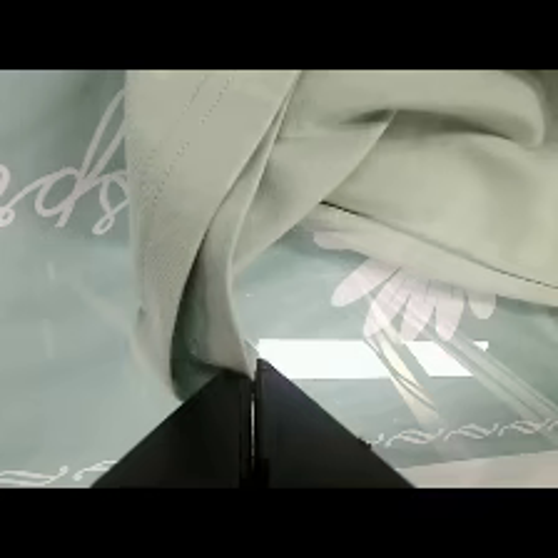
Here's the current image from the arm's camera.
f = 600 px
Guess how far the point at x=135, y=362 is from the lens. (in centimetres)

Around 22.0 cm.

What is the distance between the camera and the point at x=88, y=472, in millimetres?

Around 233 mm.

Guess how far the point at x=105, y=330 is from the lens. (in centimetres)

21.0 cm or so.

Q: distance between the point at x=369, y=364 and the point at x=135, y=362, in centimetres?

I get 10.2 cm.

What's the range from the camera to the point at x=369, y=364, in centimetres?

Close to 26.0 cm.

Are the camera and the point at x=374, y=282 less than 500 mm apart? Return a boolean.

True

